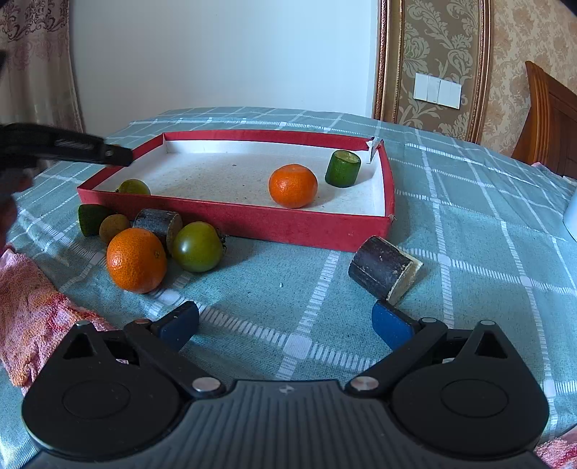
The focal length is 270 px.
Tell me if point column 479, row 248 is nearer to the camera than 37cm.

yes

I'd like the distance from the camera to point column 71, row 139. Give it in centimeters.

13.4cm

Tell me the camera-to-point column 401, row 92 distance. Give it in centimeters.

69.4cm

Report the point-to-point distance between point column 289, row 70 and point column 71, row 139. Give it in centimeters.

82.2cm

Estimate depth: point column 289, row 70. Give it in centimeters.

77.2cm

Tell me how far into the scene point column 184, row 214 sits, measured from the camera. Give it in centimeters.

20.5cm

